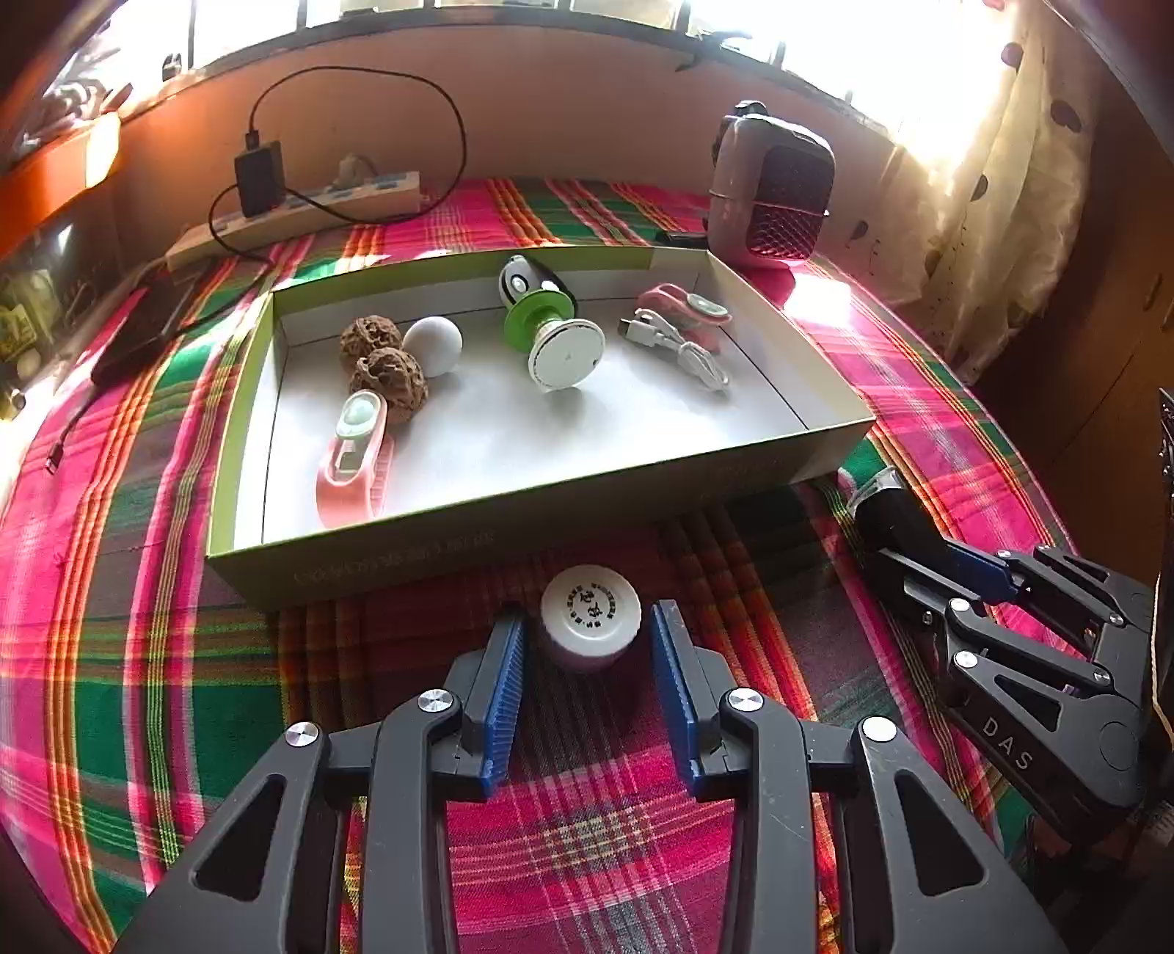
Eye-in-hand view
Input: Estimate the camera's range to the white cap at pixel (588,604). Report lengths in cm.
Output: Approximately 11.6 cm.
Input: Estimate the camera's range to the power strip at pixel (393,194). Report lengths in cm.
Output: Approximately 29.4 cm.
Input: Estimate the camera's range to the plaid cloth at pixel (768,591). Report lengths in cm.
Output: Approximately 14.8 cm.
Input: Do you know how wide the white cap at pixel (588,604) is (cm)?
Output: Approximately 2.6 cm.
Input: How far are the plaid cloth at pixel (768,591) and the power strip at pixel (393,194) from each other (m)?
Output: They're about 0.397 m apart.
